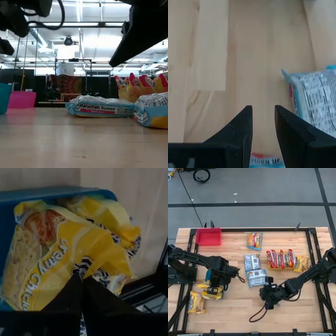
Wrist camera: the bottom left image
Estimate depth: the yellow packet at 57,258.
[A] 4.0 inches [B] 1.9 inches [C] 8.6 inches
A
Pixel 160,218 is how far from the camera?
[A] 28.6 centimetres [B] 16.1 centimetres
A
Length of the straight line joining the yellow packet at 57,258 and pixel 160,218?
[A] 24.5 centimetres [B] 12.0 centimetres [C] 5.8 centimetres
A
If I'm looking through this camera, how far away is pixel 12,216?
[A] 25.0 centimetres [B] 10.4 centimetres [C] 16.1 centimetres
C
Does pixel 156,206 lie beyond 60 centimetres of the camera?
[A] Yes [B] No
B
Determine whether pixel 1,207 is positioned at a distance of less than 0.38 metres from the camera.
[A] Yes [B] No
A
